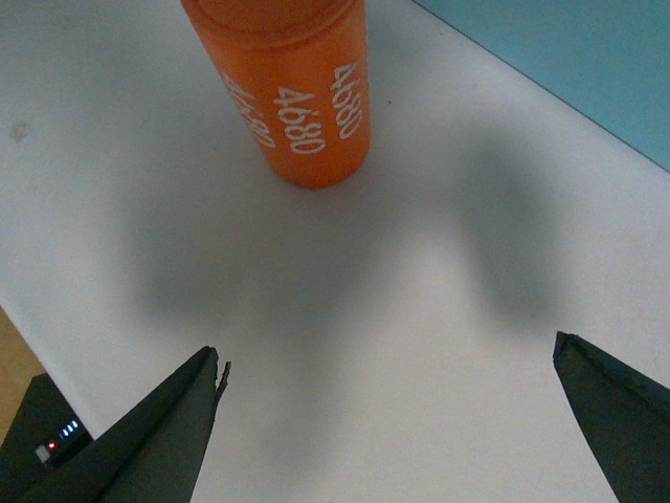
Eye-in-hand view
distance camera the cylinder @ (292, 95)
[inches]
~4.6 in.

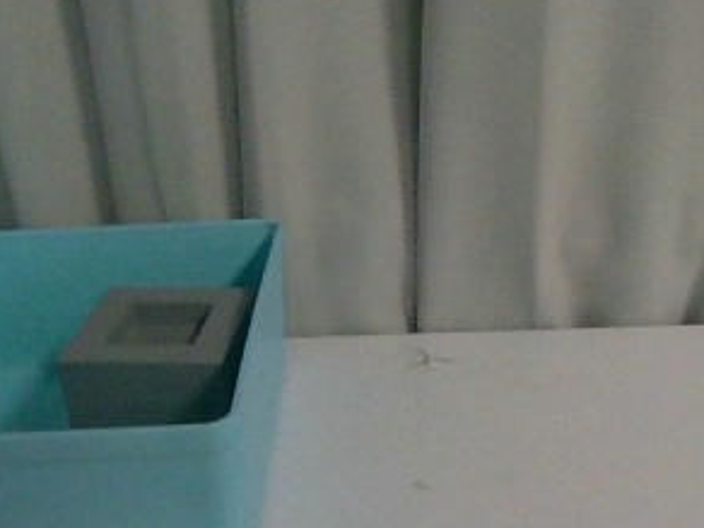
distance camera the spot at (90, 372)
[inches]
~20.1 in.

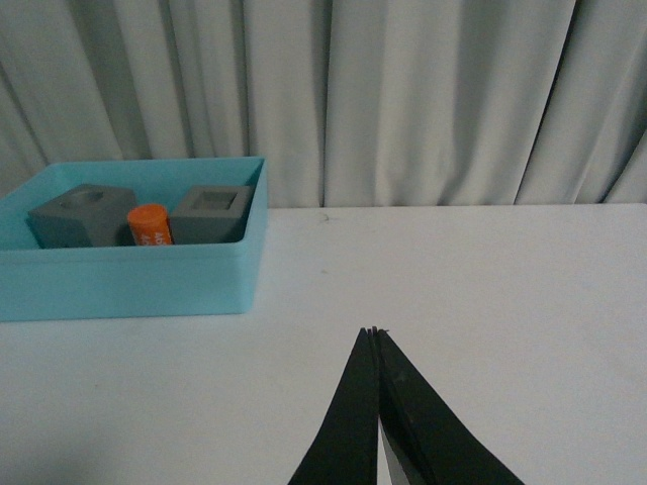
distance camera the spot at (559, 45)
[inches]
~20.3 in.

